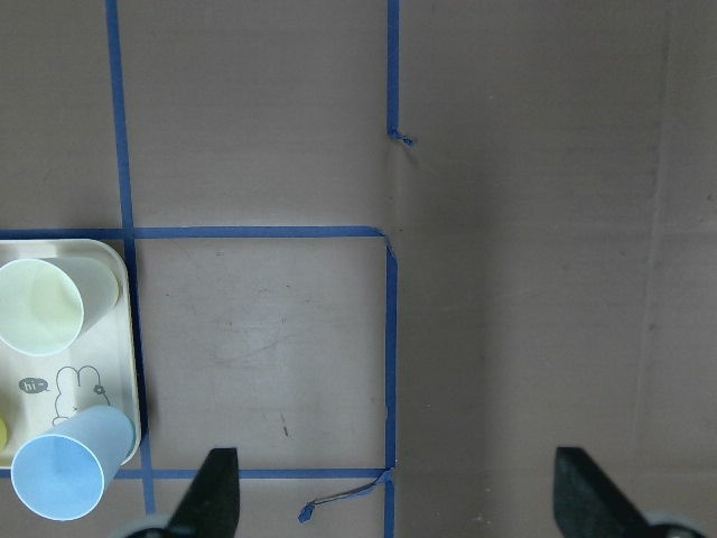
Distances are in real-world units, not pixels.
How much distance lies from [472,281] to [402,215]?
89 mm

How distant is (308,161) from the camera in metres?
0.462

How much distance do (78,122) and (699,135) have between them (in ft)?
1.798

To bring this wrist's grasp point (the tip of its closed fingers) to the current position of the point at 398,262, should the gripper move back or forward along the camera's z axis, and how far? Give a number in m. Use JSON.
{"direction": "forward", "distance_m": 0.317}

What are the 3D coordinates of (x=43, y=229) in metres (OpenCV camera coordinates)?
(-0.290, -0.038, 0.473)

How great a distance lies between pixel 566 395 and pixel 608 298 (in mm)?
100

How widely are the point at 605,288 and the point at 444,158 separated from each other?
0.193 metres

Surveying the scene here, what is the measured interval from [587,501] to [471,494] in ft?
1.402

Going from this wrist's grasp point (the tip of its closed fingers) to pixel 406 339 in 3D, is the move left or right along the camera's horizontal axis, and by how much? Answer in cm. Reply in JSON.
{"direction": "right", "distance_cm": 3.0}

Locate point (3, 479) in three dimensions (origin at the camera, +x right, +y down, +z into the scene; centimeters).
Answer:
(-35.5, 20.7, 51.3)

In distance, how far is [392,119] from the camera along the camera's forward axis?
456 mm

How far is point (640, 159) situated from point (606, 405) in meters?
0.232

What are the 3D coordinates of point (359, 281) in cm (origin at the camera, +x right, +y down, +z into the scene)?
(-0.2, 1.0, 48.0)

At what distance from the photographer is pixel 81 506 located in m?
0.435

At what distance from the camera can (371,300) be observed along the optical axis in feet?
1.583

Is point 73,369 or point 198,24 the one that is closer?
point 198,24

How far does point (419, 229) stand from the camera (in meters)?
0.472

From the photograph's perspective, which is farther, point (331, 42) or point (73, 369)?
point (73, 369)

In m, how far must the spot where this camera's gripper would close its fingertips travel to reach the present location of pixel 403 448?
0.367

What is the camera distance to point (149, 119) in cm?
45.6

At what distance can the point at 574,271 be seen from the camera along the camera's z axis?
1.569 ft

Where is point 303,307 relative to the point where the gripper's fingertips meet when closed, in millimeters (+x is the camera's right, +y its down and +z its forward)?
(-67, -24, 324)

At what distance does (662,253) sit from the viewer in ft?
1.560

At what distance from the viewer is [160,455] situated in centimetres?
50.9
